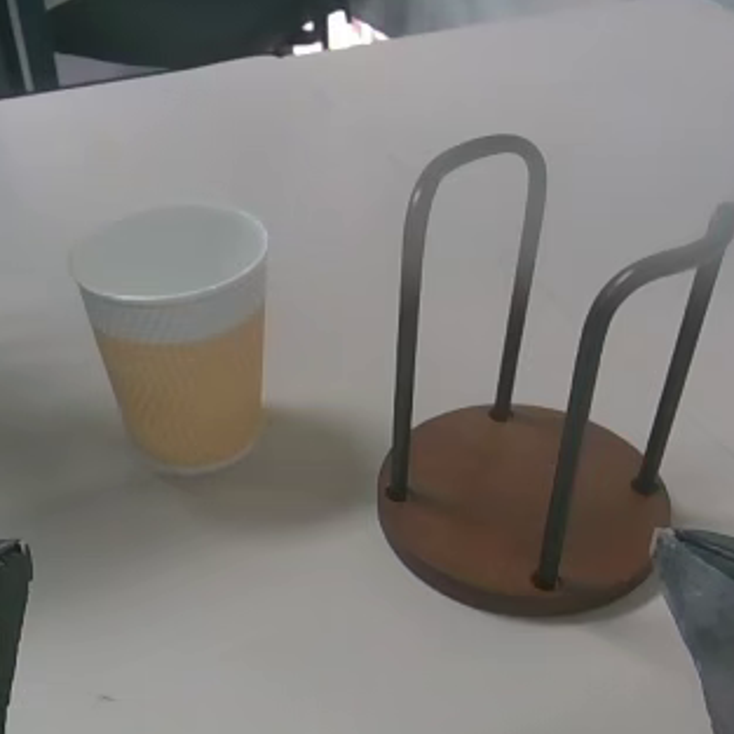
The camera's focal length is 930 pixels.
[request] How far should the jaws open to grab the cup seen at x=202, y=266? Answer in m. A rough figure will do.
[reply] 0.06 m
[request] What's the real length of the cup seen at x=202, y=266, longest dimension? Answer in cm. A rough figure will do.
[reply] 10 cm
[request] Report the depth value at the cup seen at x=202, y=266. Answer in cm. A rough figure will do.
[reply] 35 cm
